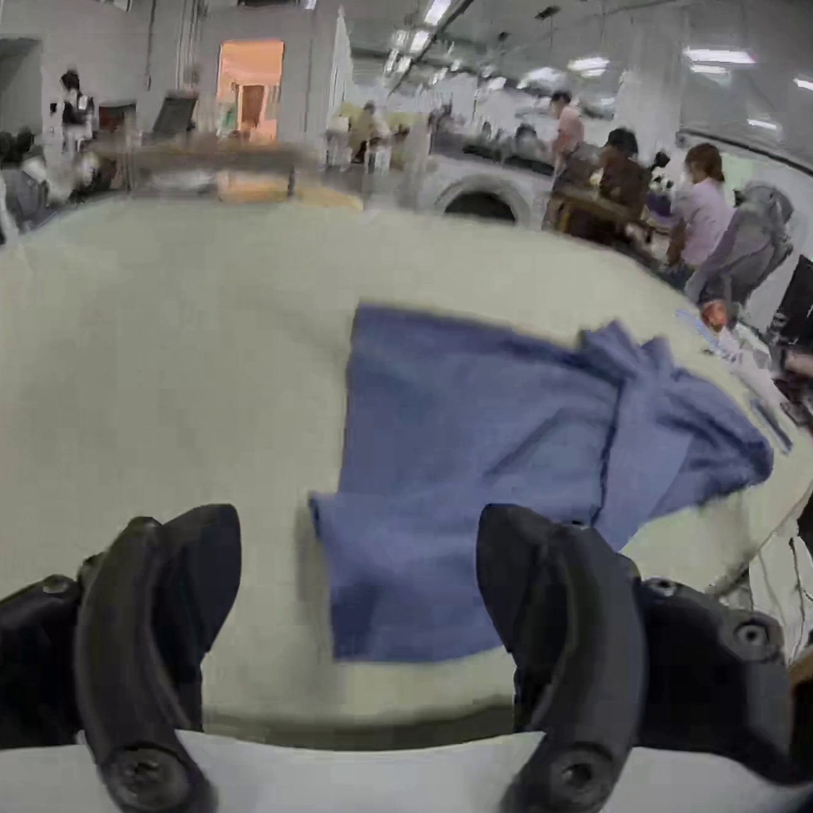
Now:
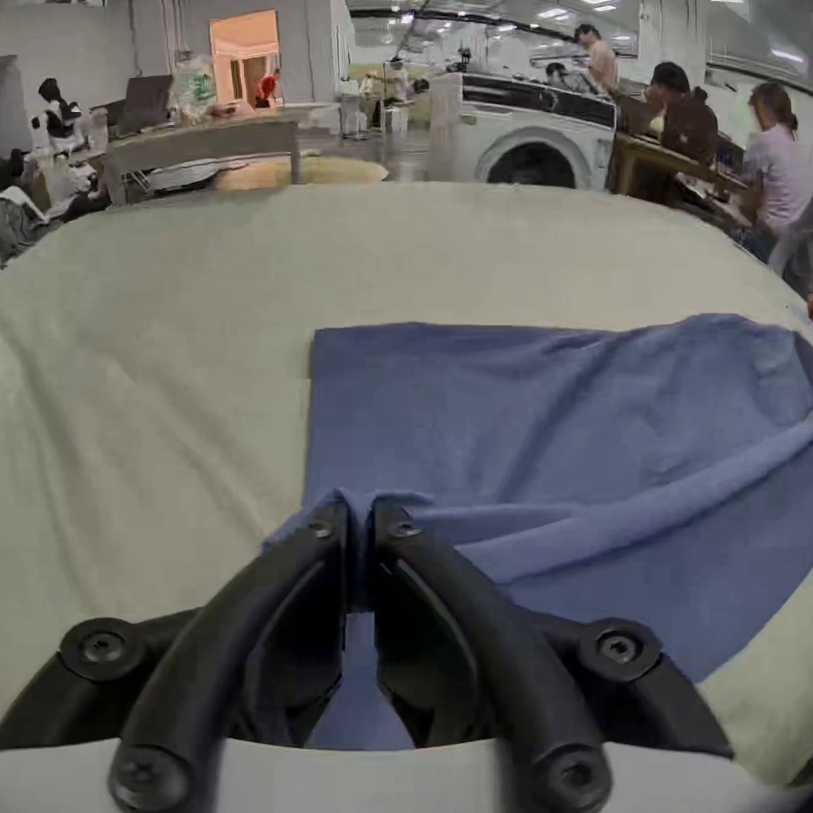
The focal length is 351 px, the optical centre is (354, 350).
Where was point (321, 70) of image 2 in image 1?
[317, 104]
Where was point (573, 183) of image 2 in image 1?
[515, 224]
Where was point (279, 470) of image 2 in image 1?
[298, 305]
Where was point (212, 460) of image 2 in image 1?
[264, 300]
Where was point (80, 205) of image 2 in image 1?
[83, 190]
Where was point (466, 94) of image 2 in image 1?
[433, 145]
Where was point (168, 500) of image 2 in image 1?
[241, 311]
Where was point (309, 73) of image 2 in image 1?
[305, 106]
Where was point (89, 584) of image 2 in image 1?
[193, 338]
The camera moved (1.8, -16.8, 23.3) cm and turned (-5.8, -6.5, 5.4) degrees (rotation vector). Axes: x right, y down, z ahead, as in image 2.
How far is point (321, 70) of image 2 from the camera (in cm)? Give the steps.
Same point in image 1: (317, 104)
Lens distortion: too large to triangulate
Depth by eye ≈ 430.9 cm
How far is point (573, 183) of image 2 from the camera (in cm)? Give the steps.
Same point in image 1: (515, 224)
Lens distortion: too large to triangulate
Depth by eye ≈ 100.7 cm
